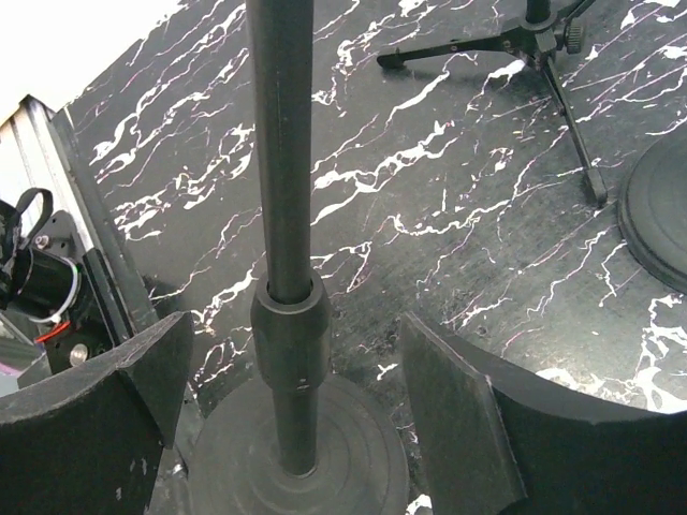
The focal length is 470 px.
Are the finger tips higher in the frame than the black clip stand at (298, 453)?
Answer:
yes
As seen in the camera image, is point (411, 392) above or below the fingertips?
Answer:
below
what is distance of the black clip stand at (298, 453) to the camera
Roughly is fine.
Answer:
20 centimeters
